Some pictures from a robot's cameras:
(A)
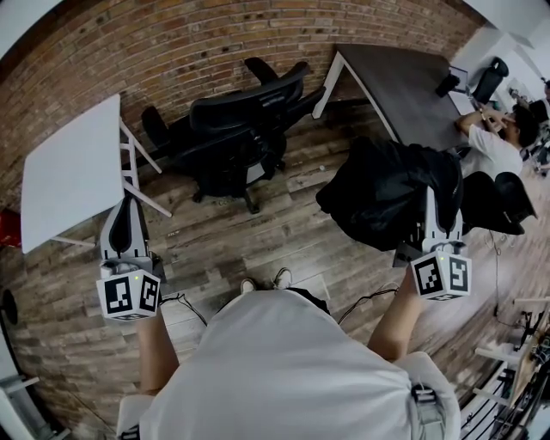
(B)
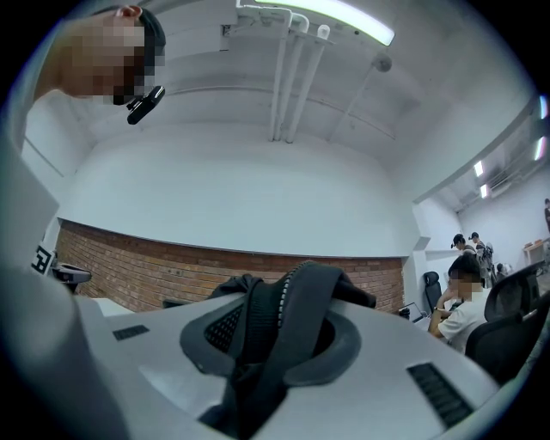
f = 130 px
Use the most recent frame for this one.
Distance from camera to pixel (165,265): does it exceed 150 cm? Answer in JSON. {"estimate": false}
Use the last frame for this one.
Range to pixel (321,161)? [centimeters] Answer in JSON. {"estimate_cm": 145.0}
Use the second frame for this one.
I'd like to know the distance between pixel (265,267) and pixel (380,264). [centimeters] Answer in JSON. {"estimate_cm": 131.1}
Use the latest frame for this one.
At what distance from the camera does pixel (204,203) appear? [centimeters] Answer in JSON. {"estimate_cm": 102.0}
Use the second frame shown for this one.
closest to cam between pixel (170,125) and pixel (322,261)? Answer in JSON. {"estimate": "pixel (322,261)"}
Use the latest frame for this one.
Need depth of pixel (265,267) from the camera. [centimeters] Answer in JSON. {"estimate_cm": 102.9}
